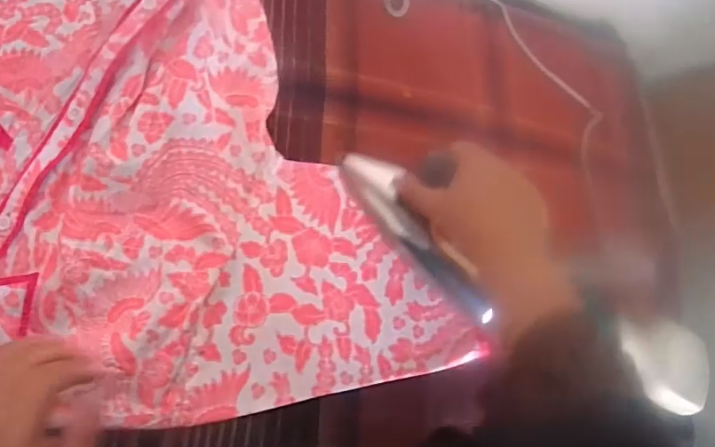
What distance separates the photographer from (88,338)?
14.71 inches

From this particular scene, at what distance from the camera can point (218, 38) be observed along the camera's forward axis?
451mm

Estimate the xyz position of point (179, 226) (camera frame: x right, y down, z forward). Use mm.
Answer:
(-145, 0, 437)

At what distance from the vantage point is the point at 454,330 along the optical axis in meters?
0.504

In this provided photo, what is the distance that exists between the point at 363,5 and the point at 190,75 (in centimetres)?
26.1

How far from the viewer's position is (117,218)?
0.421 metres

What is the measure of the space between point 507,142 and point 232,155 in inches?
12.55

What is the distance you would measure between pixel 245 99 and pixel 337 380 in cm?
25.5

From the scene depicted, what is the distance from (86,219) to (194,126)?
116 mm

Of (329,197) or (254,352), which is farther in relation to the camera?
(329,197)

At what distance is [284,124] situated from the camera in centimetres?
51.8

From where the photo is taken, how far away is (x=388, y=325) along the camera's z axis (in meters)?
0.482

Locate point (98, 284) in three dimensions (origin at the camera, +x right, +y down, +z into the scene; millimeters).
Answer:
(-202, 42, 393)

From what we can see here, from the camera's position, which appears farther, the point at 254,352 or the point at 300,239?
the point at 300,239

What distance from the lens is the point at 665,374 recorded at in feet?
1.720

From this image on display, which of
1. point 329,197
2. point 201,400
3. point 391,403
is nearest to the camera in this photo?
point 201,400

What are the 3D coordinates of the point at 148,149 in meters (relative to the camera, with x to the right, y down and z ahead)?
(-0.164, -0.065, 0.416)

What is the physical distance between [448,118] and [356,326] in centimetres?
26.0

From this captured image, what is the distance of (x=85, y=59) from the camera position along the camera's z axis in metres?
0.410

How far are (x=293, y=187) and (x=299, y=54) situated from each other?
0.154 m

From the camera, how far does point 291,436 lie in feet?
1.374

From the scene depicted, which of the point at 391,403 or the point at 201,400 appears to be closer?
the point at 201,400

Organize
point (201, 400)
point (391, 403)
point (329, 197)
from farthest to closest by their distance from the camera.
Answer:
1. point (329, 197)
2. point (391, 403)
3. point (201, 400)
